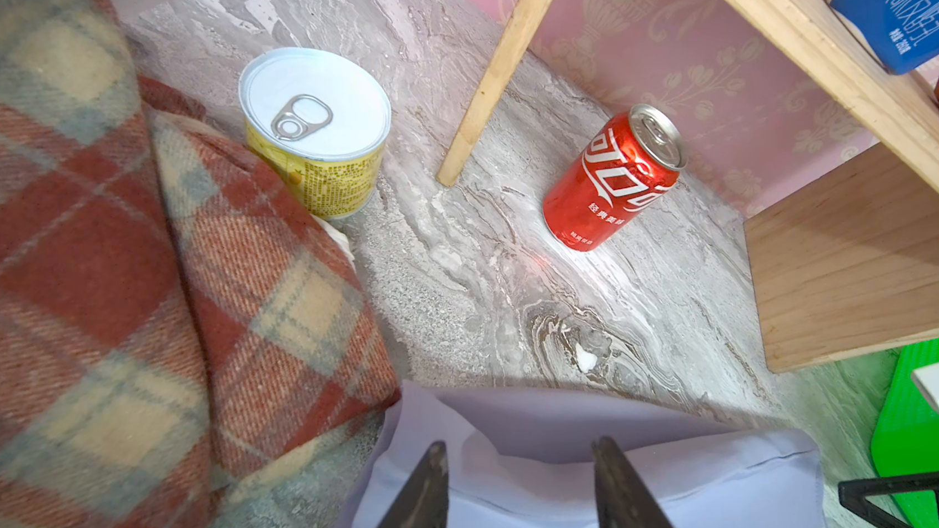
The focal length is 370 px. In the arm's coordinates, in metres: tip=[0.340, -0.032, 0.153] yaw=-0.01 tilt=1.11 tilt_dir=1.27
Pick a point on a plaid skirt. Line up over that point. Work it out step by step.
Plaid skirt: pixel (111, 264)
Spot straight below the gripper: (393, 476)
Gap right in the picture ≈ -0.123 m
Gap up in the picture ≈ 0.056 m
Picture right, in the arm's axes = (cos(yaw), sin(yaw)) = (cos(-0.01), sin(-0.01)) = (1.000, -0.010)
Picture up, in the arm's axes = (-sin(yaw), cos(yaw)) = (0.010, 1.000)
Move = gap right · picture right + gap up · picture up = -0.123 · (1.000, -0.010) + 0.056 · (0.010, 1.000) = (-0.122, 0.057) m
Target = tip + move = (0.340, -0.032) + (-0.122, 0.057) = (0.218, 0.025) m
Distance to move = √((-0.122)² + 0.057²) = 0.135 m
Lined up before moving (within 0.02 m)? 0.135 ≥ 0.02, so no
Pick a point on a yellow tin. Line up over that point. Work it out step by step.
Yellow tin: pixel (316, 130)
Spot straight below the gripper: (393, 476)
Gap right in the picture ≈ -0.081 m
Gap up in the picture ≈ 0.147 m
Picture right, in the arm's axes = (cos(yaw), sin(yaw)) = (cos(-0.01), sin(-0.01)) = (1.000, -0.010)
Picture up, in the arm's axes = (-sin(yaw), cos(yaw)) = (0.010, 1.000)
Move = gap right · picture right + gap up · picture up = -0.081 · (1.000, -0.010) + 0.147 · (0.010, 1.000) = (-0.080, 0.148) m
Target = tip + move = (0.340, -0.032) + (-0.080, 0.148) = (0.260, 0.116) m
Distance to move = √((-0.080)² + 0.148²) = 0.168 m
Lined up before moving (within 0.02 m)? 0.168 ≥ 0.02, so no
